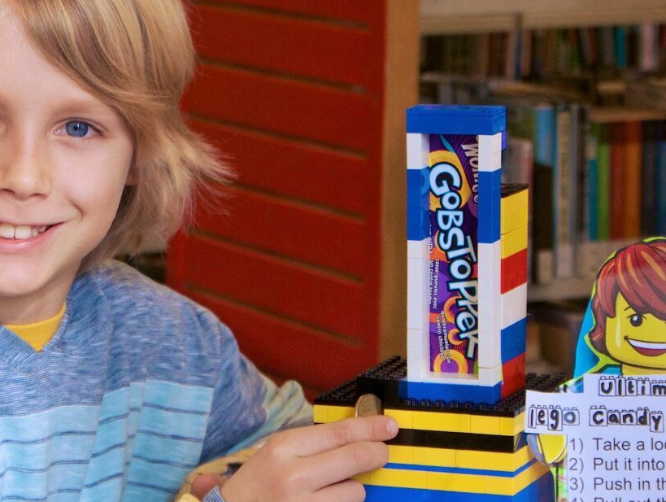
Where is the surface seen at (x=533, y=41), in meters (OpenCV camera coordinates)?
(0.48, -0.50, 3.86)

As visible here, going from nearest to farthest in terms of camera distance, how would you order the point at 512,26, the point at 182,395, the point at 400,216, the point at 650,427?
the point at 650,427, the point at 182,395, the point at 400,216, the point at 512,26

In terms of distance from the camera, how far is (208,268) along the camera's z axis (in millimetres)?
3070

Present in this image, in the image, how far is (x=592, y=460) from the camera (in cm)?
106

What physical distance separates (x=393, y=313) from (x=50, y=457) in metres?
1.50

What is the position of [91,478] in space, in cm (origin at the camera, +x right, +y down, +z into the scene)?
(-19, 18, 125)

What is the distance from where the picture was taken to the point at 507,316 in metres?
1.08

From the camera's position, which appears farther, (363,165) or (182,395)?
(363,165)

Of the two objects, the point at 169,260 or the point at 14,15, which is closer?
the point at 14,15

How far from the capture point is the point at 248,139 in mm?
2919

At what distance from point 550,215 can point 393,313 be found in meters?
0.58

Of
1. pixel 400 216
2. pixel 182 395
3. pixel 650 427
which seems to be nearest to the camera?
pixel 650 427

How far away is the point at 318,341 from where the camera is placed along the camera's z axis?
281 cm

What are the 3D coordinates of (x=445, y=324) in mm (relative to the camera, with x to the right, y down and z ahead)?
(74, 49, 1068)

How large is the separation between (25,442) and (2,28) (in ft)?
0.99

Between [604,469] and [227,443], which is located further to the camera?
[227,443]

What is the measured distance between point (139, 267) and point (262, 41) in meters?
1.53

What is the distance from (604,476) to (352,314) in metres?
1.68

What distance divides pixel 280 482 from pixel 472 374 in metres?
0.15

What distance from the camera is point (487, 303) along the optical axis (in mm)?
1049

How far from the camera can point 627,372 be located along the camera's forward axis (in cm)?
105

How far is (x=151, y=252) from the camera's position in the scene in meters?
4.39

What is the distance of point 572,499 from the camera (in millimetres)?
1058
